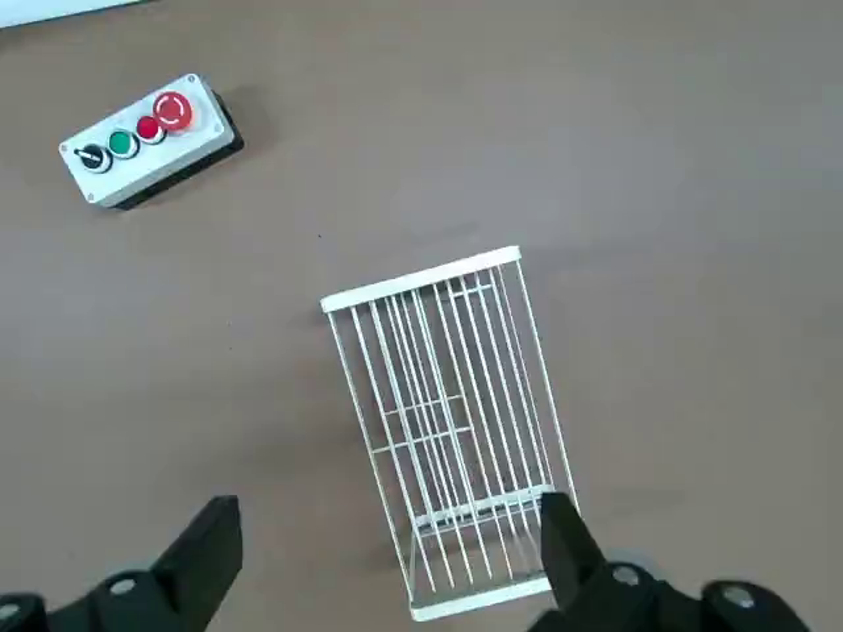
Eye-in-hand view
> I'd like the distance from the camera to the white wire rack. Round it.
Roughly 62 cm.
